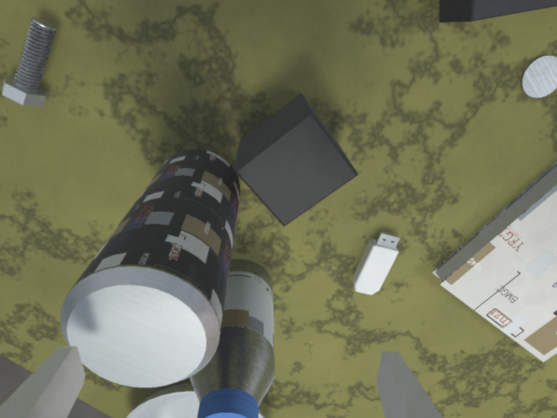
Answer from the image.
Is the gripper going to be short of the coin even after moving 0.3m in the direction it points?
No
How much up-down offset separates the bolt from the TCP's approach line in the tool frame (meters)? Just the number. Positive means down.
-0.068
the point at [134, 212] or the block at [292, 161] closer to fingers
point at [134, 212]
